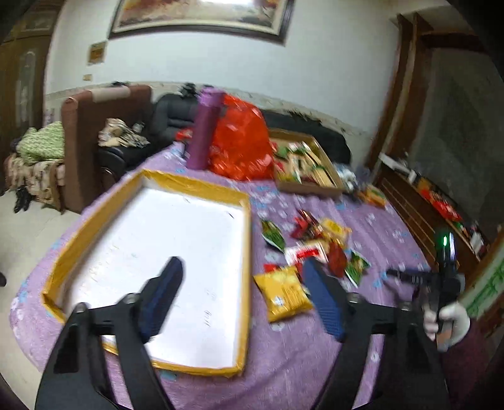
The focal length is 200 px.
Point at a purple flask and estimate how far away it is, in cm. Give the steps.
Location: (205, 129)
Endpoints: (193, 126), (214, 131)
Apparent span = √((214 - 193)² + (131 - 126)²) = 22 px
Real span ≈ 5.3 cm
Depth = focal length · real span / apparent span = 200 · 5.3 / 22 = 48.2 cm
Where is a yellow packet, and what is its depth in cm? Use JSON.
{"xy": [281, 292], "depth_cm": 22.6}
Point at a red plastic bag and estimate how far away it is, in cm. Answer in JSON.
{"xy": [243, 142], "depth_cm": 48.6}
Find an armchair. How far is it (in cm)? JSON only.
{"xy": [94, 132], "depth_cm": 97.7}
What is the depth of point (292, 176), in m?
0.509
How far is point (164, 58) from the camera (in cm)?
137.0
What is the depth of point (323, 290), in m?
0.084
